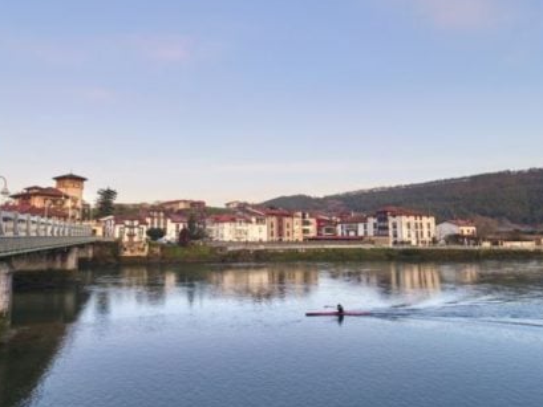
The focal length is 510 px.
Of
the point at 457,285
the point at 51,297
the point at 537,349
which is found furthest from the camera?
the point at 457,285

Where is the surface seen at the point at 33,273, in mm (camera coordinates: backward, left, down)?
(-57470, 28007, 8317)

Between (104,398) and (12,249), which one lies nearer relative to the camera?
(104,398)

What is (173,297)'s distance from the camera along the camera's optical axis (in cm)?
4994

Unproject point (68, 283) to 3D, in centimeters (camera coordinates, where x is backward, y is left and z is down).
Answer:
(-5998, 2481, 975)

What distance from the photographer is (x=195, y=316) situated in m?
39.2

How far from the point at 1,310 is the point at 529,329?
32948 mm

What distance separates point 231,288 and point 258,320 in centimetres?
2055

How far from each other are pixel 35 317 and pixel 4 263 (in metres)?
10.1

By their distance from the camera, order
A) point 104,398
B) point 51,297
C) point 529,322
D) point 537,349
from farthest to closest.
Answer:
point 51,297 > point 529,322 > point 537,349 > point 104,398

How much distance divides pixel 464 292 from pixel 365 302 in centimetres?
1260

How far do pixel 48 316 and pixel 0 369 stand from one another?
15669 millimetres

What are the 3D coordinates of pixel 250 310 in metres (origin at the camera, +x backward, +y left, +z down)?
(-42.59, 1.84, 8.99)

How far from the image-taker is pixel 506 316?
39.7 metres

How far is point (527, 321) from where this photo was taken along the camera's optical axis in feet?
123

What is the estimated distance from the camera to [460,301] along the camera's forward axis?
156 ft

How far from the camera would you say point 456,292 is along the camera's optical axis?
178ft

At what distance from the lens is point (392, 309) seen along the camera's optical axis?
1716 inches

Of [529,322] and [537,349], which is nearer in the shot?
[537,349]

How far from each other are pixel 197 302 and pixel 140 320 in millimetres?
9397

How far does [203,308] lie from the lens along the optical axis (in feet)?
142

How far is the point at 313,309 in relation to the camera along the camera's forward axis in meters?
43.7

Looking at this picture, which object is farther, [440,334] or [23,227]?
[23,227]
